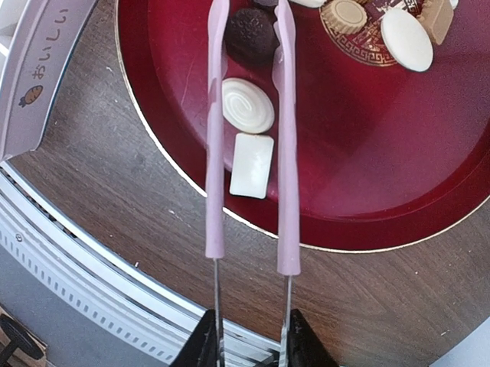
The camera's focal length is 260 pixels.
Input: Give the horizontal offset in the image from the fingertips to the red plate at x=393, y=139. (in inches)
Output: Right 3.7 inches
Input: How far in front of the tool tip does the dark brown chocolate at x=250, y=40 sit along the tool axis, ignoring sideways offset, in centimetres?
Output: 7.3 centimetres
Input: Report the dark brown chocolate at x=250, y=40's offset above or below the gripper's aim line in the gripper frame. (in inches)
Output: Up 4.1 inches
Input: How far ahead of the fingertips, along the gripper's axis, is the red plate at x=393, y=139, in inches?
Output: 3.5 inches
